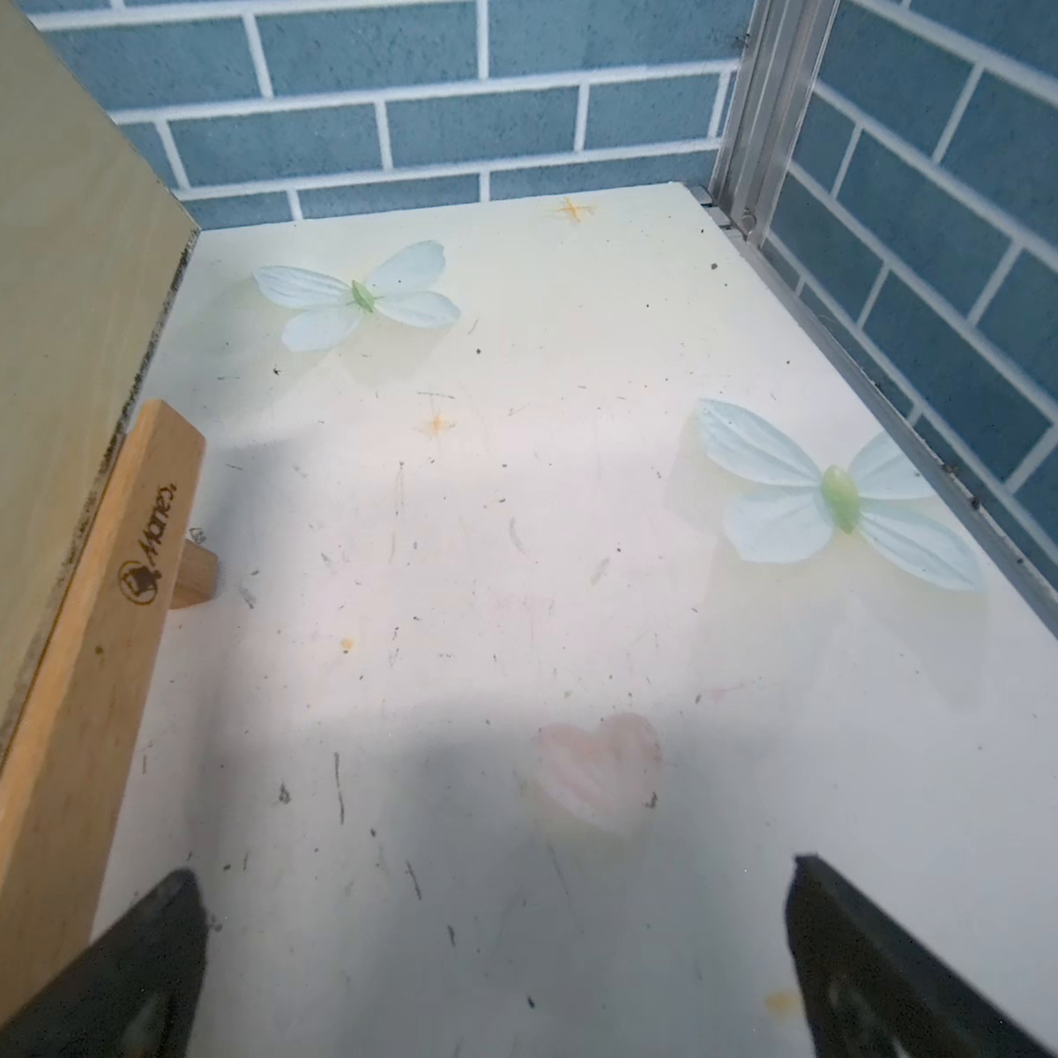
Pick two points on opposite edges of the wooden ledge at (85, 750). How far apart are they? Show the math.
True size ~ 2.3 cm
Opposite edges: (18, 725), (128, 766)
Size in pixels = sqrt((128 - 18)**2 + (766 - 725)**2) = 117 px
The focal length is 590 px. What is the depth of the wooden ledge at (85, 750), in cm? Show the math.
Depth = focal length * true size / size in pixels = 590 * 2.3 / 117 = 11.6 cm
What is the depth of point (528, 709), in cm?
18.0
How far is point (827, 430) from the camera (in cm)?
25.1
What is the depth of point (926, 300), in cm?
30.5
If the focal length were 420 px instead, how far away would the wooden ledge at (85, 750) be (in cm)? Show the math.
Depth = focal length * true size / size in pixels = 420 * 2.3 / 117 = 8.3 cm
